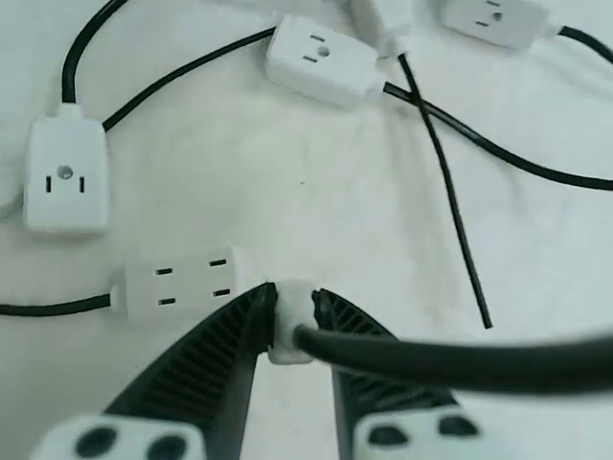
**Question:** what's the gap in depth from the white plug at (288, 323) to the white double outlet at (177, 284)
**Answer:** 2.1 in

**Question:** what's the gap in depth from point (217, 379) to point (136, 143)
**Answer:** 4.4 in

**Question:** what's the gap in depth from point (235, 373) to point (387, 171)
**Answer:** 4.7 in

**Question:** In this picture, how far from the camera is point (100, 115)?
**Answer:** 8.0 in

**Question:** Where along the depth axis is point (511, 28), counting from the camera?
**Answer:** 8.8 in

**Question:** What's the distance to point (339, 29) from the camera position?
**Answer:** 8.9 in

